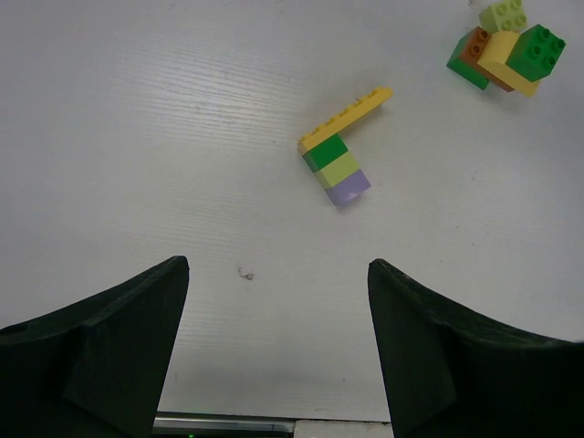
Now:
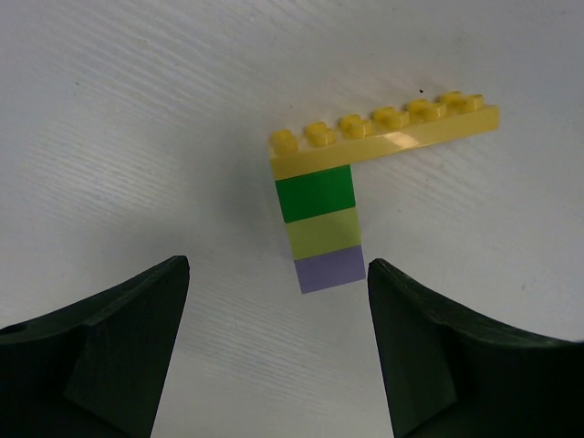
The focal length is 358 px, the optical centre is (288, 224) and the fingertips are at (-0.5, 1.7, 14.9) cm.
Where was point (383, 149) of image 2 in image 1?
[349, 119]
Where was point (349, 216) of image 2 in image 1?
[348, 156]
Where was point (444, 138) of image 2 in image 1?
[372, 106]
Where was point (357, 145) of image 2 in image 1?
[336, 122]
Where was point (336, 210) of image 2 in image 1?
[341, 155]
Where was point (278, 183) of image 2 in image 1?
[309, 152]
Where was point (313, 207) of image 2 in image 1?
[329, 157]
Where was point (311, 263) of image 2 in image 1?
[339, 186]
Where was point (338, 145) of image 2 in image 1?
[329, 125]
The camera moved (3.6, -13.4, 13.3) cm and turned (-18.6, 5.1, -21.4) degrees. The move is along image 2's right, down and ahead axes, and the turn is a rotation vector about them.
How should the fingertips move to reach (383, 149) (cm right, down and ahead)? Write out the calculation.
Same point in image 1: (349, 119)
Lens distortion: small
With the camera's turn undone = (349, 119) rotated by (18.6, -5.1, 21.4) degrees = (386, 10)
Shift in y = 10 − 149 = -139 px
Pixels from centre = 10 − 224 = -214 px
Depth = (focal length × move down − pixels from centre × move ahead) / shift = (358 × (-13.4) − (-214) × 13.3) / (-139) = (-4797.2 − (-2846.2)) / (-139) = -1951 / (-139) = 14.0 cm
Right of the camera = (x − centre x) × depth / focal length = (383 − 288) × 14.0 / 358 = 3.7 cm
Down from the camera = (y − centre y) × depth / focal length = (149 − 224) × 14.0 / 358 = -2.9 cm
Offset = (right, down, depth) − fingertips = (3.7, -2.9, 14.0) − (-0.5, 1.7, 14.9) = (4.2, -4.6, -0.9) cm
If I closed now, would that point be between the fingertips? no
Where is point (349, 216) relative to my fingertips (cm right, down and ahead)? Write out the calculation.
Same point in image 1: (348, 156)
Lens distortion: small
With the camera's turn undone = (348, 156) rotated by (18.6, -5.1, 21.4) degrees = (367, 53)
Shift in y = 53 − 216 = -163 px
Pixels from centre = 53 − 224 = -171 px
Depth = (focal length × move down − pixels from centre × move ahead) / shift = (358 × (-13.4) − (-171) × 13.3) / (-163) = (-4797.2 − (-2274.3)) / (-163) = -2522.9 / (-163) = 15.5 cm
Right of the camera = (x − centre x) × depth / focal length = (349 − 288) × 15.5 / 358 = 2.6 cm
Down from the camera = (y − centre y) × depth / focal length = (216 − 224) × 15.5 / 358 = -0.3 cm
Offset = (right, down, depth) − fingertips = (2.6, -0.3, 15.5) − (-0.5, 1.7, 14.9) = (3.1, -2.0, 0.6) cm
If I closed now, would that point be between the fingertips? no
